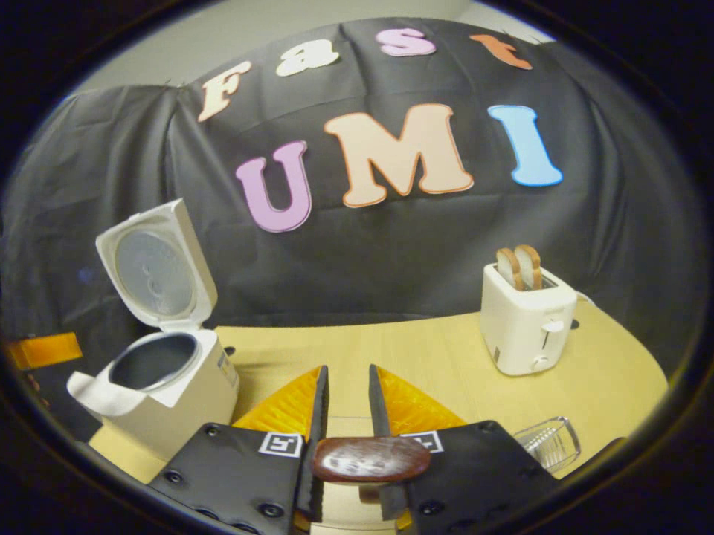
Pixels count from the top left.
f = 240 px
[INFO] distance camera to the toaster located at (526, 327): 0.293 m
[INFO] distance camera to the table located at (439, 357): 0.444 m
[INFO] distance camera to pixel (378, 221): 0.623 m
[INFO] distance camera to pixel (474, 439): 0.053 m
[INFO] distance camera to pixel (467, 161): 0.544 m
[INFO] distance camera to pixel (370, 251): 0.646 m
